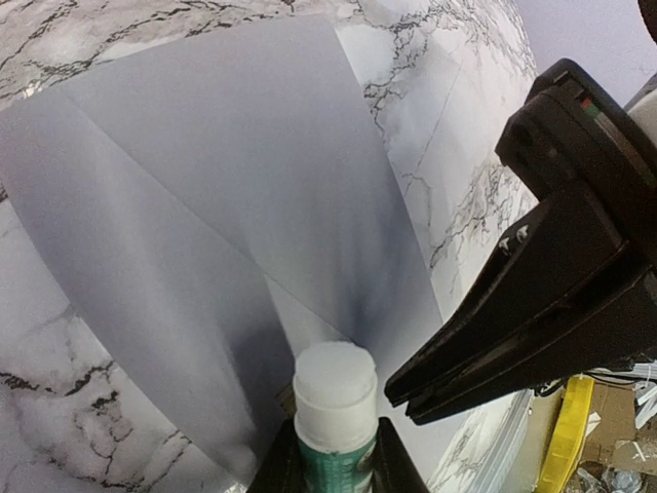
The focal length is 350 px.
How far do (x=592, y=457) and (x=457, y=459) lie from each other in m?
3.110

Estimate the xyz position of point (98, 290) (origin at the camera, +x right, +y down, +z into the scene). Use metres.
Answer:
(-0.049, 0.008, 0.060)

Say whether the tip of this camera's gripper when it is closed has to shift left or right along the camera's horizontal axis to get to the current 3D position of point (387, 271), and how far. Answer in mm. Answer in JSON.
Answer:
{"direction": "right", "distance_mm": 19}

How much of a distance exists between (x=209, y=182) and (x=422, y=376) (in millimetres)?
76

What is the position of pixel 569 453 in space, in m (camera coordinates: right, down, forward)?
(0.470, 0.401, 0.507)

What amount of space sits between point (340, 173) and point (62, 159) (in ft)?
0.264

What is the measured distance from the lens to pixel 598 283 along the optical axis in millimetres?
72

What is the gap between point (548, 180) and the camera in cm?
8.1

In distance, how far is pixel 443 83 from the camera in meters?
0.167

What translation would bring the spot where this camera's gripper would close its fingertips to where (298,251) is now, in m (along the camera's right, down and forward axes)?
(-0.011, -0.054, 0.005)

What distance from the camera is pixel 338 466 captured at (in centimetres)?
6.8

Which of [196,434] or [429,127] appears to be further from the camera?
[429,127]

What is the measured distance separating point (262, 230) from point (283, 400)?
0.049 metres

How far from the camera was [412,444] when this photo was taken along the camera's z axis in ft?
0.481

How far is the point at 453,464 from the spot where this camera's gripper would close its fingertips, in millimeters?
147

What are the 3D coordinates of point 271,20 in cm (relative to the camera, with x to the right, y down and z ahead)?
(-2.0, -7.2, 8.9)

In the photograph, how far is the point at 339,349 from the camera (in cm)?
7.1

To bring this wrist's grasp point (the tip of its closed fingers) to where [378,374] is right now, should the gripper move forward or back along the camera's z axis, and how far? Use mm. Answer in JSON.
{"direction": "forward", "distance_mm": 32}

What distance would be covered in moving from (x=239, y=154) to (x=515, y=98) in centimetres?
30.3

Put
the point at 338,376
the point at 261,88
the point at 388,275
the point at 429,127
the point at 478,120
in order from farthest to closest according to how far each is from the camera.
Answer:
1. the point at 478,120
2. the point at 429,127
3. the point at 388,275
4. the point at 261,88
5. the point at 338,376

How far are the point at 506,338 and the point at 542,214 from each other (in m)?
0.033

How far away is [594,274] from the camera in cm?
6.7

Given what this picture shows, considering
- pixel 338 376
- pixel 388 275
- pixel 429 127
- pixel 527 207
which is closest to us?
pixel 338 376

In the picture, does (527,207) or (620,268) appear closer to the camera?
(620,268)

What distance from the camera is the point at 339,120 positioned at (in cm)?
11.0

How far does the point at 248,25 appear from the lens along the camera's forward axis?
8.3 cm

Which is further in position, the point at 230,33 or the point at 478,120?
the point at 478,120
